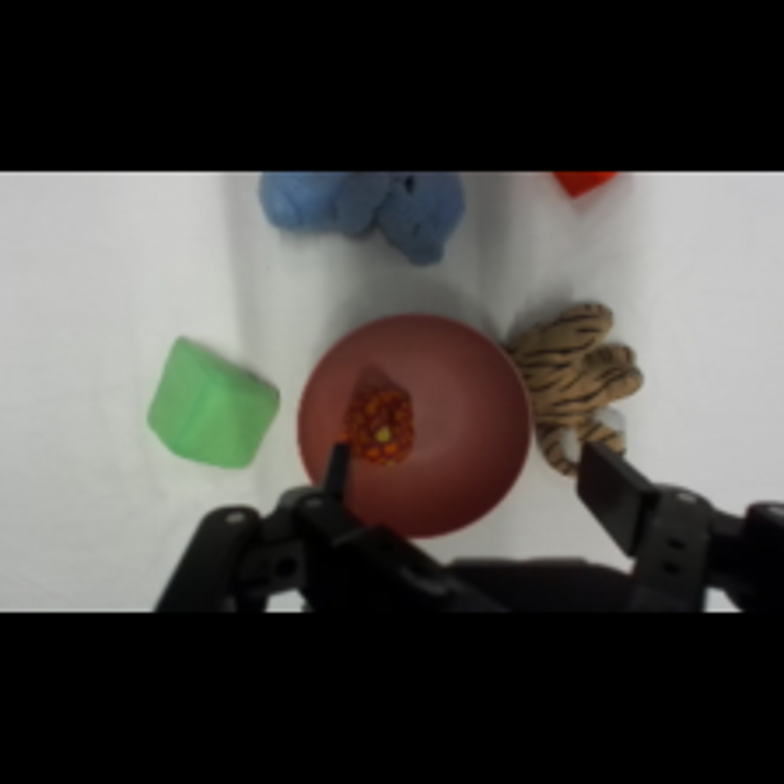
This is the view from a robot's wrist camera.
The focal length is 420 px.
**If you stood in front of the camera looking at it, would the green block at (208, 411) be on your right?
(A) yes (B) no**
(A)

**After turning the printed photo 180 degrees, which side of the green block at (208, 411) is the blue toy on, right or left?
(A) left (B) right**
(A)

